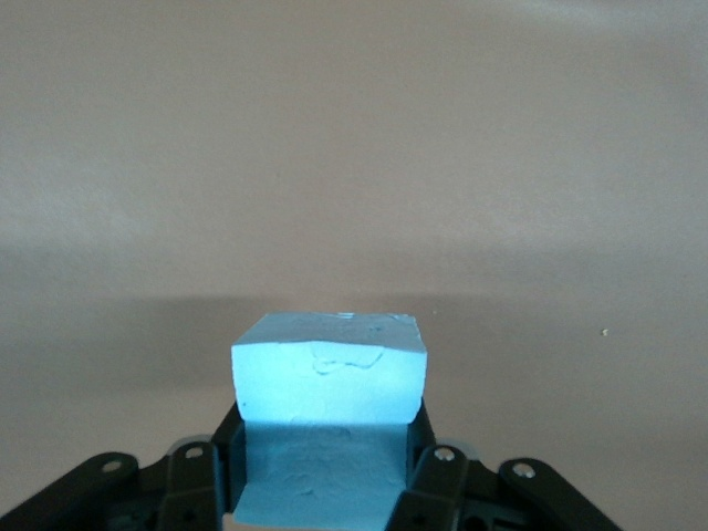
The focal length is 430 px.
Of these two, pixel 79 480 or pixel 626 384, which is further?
pixel 626 384

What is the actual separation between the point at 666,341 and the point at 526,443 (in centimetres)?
14.8

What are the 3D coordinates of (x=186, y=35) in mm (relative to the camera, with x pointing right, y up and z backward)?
(-120, 164, -297)

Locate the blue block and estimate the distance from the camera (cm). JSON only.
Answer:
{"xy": [329, 376], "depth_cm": 12.9}

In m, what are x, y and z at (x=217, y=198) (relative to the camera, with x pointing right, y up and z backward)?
(-0.100, 0.051, -0.307)

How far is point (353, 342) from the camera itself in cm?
13.3

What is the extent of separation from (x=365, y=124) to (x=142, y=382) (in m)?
0.249

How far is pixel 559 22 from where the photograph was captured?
0.331 meters

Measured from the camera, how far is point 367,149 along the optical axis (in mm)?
319

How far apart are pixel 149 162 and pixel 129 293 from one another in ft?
0.309

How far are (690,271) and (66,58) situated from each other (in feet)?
1.658

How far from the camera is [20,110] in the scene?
28.7 cm

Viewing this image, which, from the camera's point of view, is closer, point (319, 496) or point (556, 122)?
point (319, 496)

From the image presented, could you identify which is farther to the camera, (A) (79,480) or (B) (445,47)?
(B) (445,47)

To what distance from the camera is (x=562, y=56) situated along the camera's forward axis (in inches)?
13.11

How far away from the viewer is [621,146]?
0.344 meters

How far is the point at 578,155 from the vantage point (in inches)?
13.36

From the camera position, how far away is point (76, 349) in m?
0.301
